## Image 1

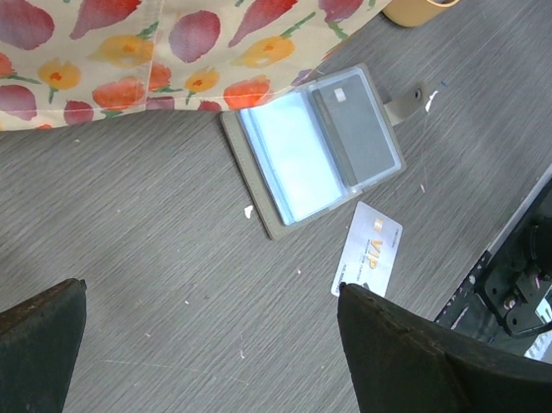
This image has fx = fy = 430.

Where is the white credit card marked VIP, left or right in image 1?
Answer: right
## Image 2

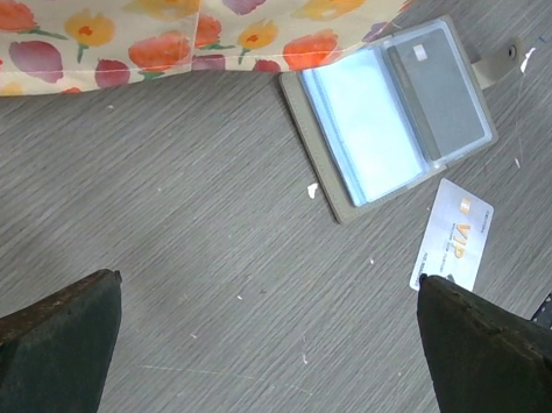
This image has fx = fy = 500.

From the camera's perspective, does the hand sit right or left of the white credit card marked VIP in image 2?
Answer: left
